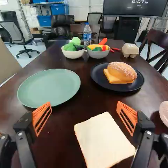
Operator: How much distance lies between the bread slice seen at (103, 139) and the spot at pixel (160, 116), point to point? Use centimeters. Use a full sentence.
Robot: The distance from the bread slice seen at (103, 139) to the spot at pixel (160, 116) is 19 centimeters.
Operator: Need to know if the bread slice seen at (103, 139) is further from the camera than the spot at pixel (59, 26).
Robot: No.
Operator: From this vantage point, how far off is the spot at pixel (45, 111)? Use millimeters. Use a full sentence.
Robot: The spot at pixel (45, 111) appears at a camera distance of 155 millimeters.
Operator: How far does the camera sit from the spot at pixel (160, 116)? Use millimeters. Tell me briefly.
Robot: The depth of the spot at pixel (160, 116) is 239 millimeters.
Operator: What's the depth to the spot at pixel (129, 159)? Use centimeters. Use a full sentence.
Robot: Looking through the camera, the spot at pixel (129, 159) is about 18 centimeters away.
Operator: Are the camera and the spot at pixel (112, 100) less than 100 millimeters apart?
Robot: No.
